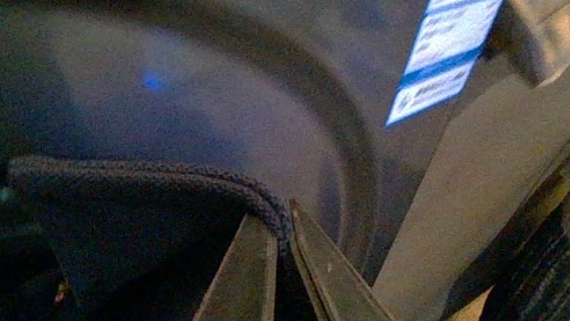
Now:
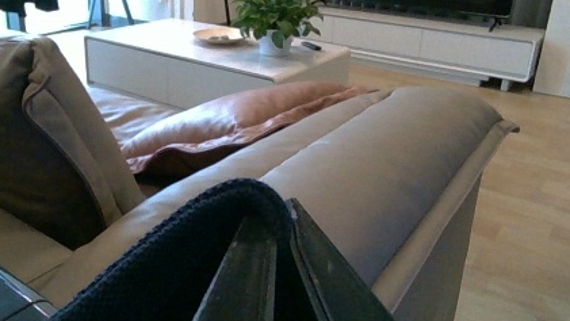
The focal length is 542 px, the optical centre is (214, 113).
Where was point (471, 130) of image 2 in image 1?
out of view
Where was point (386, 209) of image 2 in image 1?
out of view
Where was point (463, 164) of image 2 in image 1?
out of view
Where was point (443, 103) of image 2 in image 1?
out of view
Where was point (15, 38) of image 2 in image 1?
out of view
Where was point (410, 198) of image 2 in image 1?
out of view
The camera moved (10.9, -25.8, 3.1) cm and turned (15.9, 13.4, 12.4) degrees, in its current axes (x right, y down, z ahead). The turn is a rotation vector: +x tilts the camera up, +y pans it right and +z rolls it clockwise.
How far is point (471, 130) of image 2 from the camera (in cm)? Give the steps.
In image 1: out of view, so can't triangulate
Depth ≈ 93.2 cm
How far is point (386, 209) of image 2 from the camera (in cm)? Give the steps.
In image 1: out of view, so can't triangulate
Depth ≈ 65.3 cm
